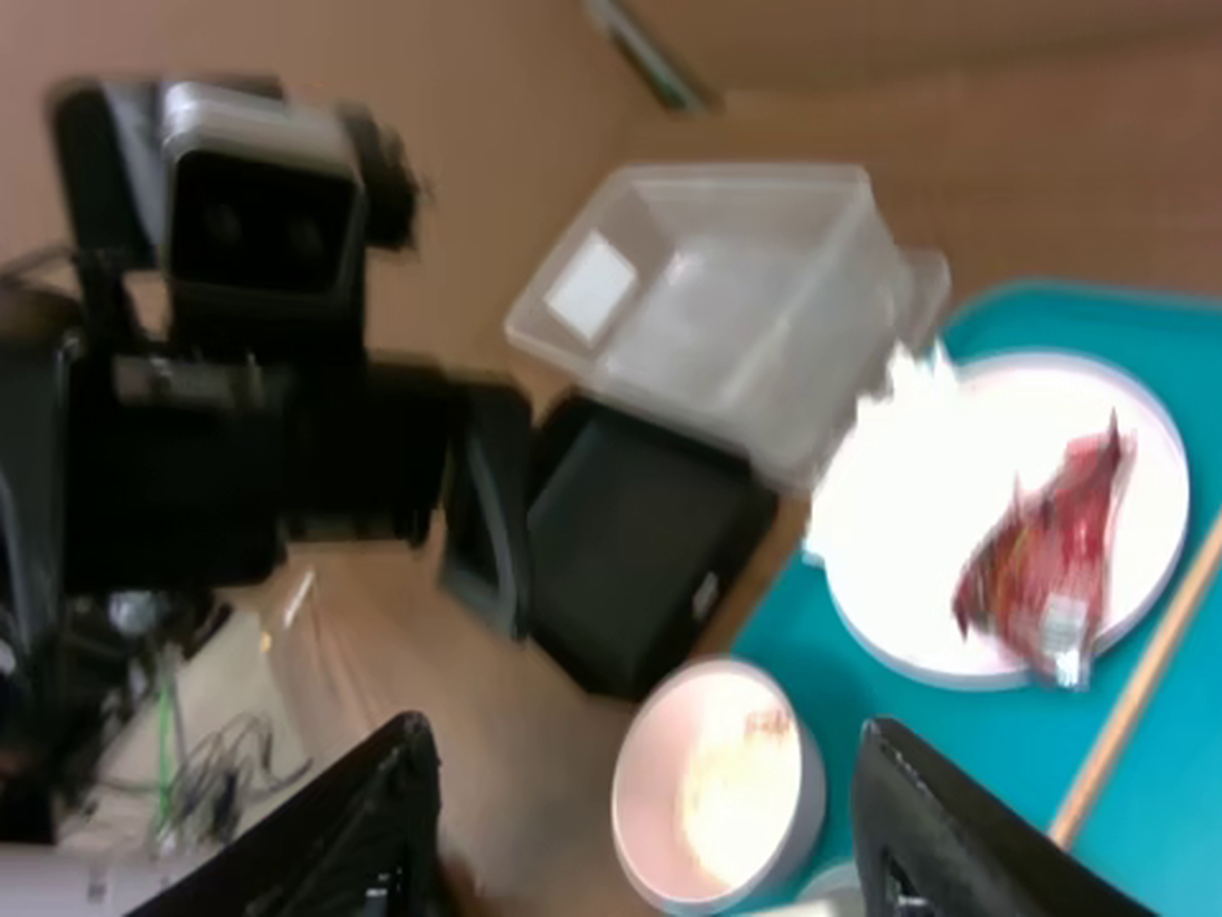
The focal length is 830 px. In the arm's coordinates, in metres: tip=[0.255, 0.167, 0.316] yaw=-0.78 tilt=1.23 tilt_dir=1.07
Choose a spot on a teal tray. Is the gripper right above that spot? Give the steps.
Teal tray: pixel (1213, 816)
Where the gripper would land: below the image
Gap right in the image: about 0.034 m
Gap up in the image: about 0.066 m
Image right, in the arm's axes = (cos(yaw), sin(yaw)) = (cos(-0.78), sin(-0.78)) = (0.711, -0.703)
Image up, in the arm's axes = (-sin(yaw), cos(yaw)) = (0.703, 0.711)
Move = gap right * image right + gap up * image up = 0.034 * (0.711, -0.703) + 0.066 * (0.703, 0.711) = (0.071, 0.023) m
Goal = tip + move = (0.255, 0.167) + (0.071, 0.023) = (0.326, 0.190) m
Length of the move = sqrt(0.071^2 + 0.023^2) = 0.075 m
Lined up (within 0.02 m)? 0.075 >= 0.02, so no
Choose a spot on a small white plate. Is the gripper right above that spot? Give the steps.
Small white plate: pixel (917, 500)
Where the gripper would land: below the image
Gap right in the image: about -0.043 m
Gap up in the image: about 0.246 m
Image right, in the arm's axes = (cos(yaw), sin(yaw)) = (cos(-0.78), sin(-0.78)) = (0.711, -0.703)
Image up, in the arm's axes = (-sin(yaw), cos(yaw)) = (0.703, 0.711)
Move = gap right * image right + gap up * image up = -0.043 * (0.711, -0.703) + 0.246 * (0.703, 0.711) = (0.142, 0.205) m
Goal = tip + move = (0.255, 0.167) + (0.142, 0.205) = (0.397, 0.372) m
Length of the move = sqrt(0.142^2 + 0.205^2) = 0.249 m
Lined up (within 0.02 m)? 0.249 >= 0.02, so no
